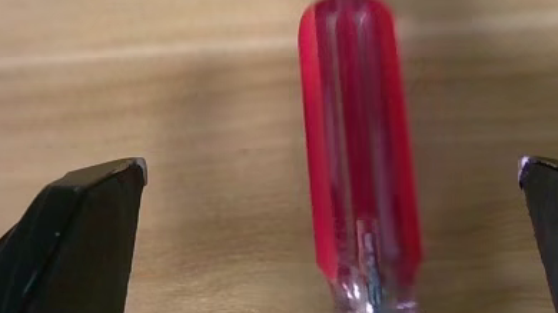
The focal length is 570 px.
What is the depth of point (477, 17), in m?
0.135
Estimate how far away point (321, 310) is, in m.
0.123
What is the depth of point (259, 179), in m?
0.132
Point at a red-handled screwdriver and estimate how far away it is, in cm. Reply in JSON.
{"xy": [358, 190], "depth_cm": 11.5}
